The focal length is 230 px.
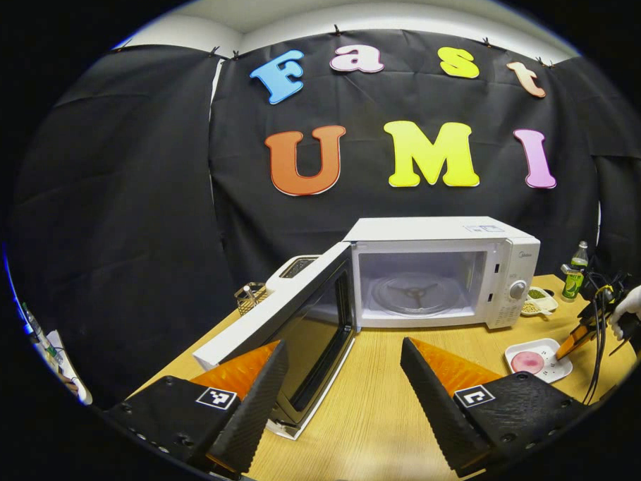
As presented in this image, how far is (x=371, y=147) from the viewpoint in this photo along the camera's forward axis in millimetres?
719

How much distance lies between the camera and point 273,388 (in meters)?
0.100

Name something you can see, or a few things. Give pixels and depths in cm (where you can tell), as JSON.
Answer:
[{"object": "bare glass turntable", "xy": [415, 293]}, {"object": "microwave", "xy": [443, 272], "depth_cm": 55.1}]

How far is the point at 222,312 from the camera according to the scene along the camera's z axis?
86.2 cm

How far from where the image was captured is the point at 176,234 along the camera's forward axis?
2.322 ft

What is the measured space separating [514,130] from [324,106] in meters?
0.760

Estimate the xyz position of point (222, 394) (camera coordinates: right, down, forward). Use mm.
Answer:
(-46, 74, 69)

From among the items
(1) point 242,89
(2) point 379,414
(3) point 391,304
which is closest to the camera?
(2) point 379,414

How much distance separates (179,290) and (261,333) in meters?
0.747

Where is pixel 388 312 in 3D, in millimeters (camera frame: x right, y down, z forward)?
(149, 185, 465)

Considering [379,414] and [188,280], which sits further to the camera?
[188,280]

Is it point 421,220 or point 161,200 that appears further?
point 161,200

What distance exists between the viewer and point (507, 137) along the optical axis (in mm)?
556

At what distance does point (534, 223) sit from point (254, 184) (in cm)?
109.8

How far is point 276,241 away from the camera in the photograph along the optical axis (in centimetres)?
83.8

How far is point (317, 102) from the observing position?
0.713 meters

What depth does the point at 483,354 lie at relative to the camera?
299mm

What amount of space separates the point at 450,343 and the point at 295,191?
71.2 centimetres
